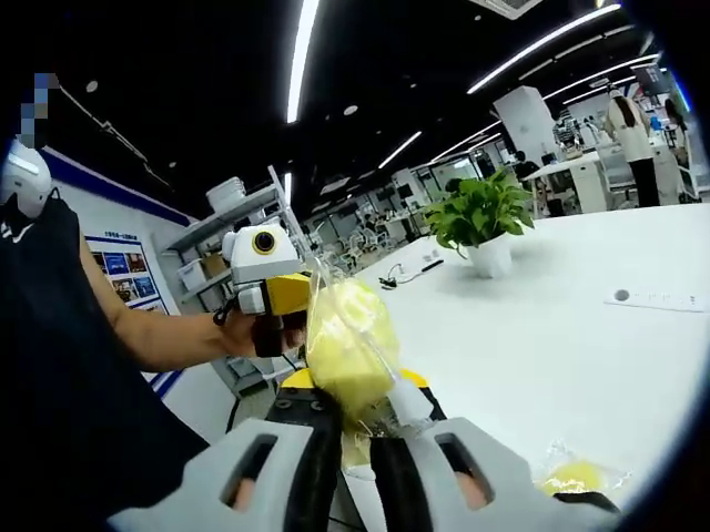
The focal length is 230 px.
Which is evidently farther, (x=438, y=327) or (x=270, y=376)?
(x=270, y=376)

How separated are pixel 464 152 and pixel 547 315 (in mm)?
6132

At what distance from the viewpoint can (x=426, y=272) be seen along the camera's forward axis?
1055 mm

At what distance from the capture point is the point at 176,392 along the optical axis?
118.2cm

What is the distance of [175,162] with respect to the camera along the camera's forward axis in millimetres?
2120

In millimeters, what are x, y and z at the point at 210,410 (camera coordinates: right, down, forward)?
(-1308, 1332, 1463)

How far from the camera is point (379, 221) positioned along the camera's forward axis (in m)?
6.07

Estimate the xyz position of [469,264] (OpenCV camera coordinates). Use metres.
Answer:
(0.459, 0.010, 0.870)

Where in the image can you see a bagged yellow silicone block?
[350, 349]

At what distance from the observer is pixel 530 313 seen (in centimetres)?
41.1

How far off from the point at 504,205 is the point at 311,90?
9.204 feet

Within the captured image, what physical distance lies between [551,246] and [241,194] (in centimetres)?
253.4

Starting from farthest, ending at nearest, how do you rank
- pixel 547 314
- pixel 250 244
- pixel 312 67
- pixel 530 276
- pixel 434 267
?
pixel 312 67 > pixel 434 267 > pixel 530 276 > pixel 547 314 > pixel 250 244

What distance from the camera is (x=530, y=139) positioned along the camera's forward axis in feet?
11.81

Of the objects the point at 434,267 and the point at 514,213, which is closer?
the point at 514,213

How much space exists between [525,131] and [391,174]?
3.80 metres

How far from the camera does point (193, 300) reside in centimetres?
219.2

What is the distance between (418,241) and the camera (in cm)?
183.5
